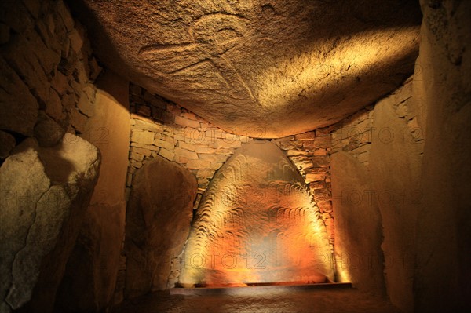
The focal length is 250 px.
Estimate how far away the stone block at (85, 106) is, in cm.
235.4
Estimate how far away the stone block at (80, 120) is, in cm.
222.7
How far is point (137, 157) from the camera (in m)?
3.199
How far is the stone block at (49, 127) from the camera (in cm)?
163.4
